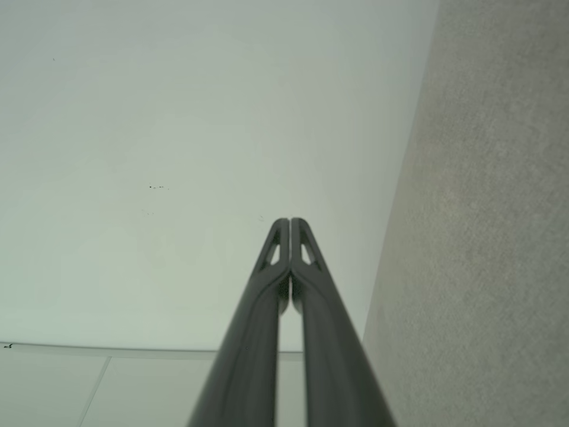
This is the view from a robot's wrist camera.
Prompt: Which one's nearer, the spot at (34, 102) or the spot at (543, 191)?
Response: spot at (543, 191)

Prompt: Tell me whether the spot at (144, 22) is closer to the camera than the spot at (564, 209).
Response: No.

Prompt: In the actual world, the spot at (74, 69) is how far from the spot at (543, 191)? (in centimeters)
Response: 60.2

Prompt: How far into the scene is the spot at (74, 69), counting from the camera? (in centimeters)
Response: 44.6

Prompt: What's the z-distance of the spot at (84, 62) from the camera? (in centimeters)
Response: 44.2

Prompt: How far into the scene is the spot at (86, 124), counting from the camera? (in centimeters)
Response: 48.5

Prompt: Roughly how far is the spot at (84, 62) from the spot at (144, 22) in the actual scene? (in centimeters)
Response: 11.8

